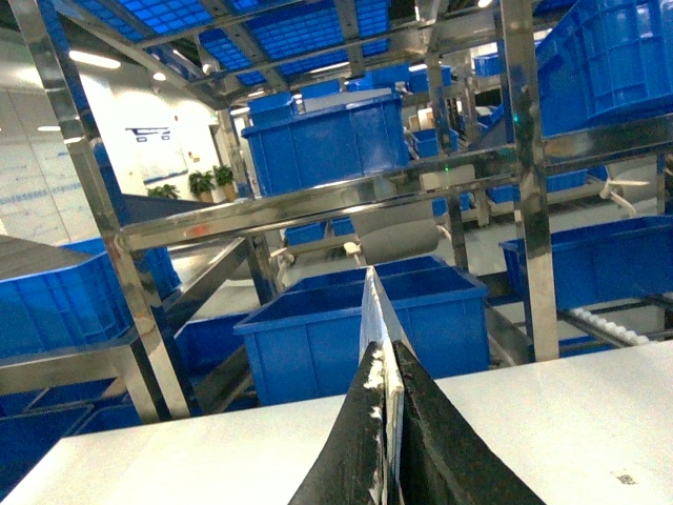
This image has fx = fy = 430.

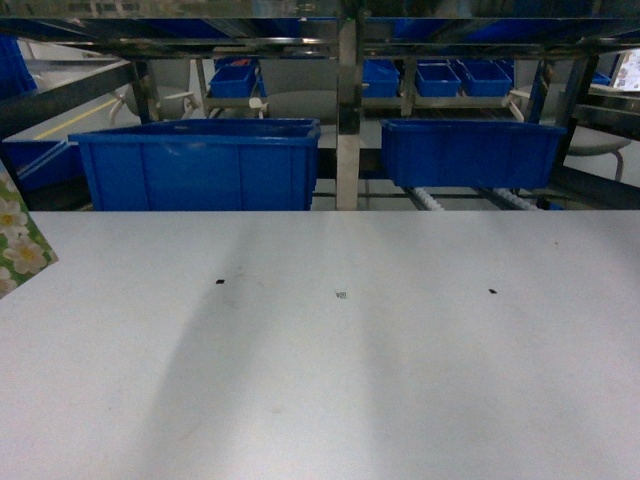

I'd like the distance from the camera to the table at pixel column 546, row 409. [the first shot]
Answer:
about 0.593 m
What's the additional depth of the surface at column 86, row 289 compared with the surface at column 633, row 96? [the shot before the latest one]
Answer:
about 0.197 m
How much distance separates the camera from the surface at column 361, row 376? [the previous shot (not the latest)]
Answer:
about 0.082 m
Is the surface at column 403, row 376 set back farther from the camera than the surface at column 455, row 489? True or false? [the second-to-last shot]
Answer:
true
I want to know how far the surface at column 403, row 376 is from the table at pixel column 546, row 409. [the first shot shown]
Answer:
about 0.606 m
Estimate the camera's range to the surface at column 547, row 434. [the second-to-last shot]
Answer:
about 0.550 m
